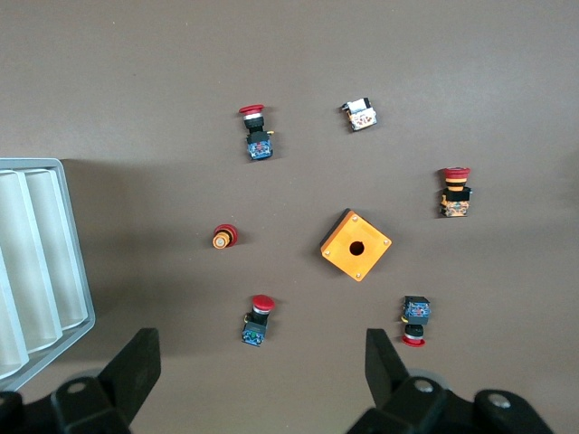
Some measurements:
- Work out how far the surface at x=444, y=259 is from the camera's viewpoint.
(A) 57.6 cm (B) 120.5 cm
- (A) 57.6 cm
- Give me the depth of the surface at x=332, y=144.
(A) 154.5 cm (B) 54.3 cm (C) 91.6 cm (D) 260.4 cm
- (B) 54.3 cm
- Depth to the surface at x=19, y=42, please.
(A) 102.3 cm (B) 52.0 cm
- (B) 52.0 cm
